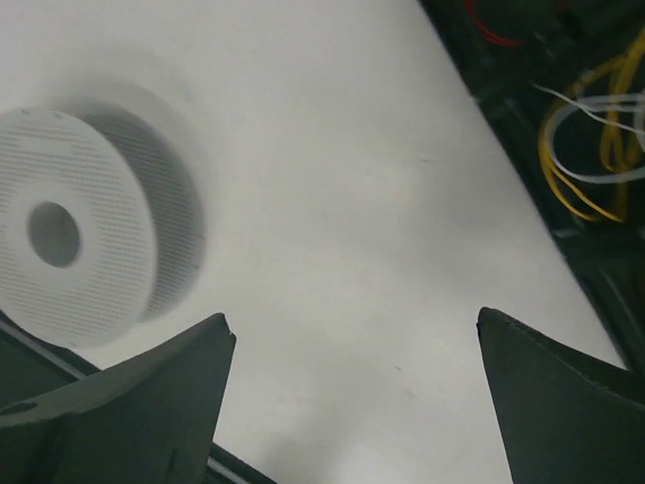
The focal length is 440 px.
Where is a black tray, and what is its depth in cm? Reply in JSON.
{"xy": [628, 276], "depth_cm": 28.2}
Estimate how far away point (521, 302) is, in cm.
33.8
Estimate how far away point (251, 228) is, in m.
0.38
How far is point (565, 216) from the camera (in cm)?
28.0
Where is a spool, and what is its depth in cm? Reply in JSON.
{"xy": [75, 238], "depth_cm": 37.8}
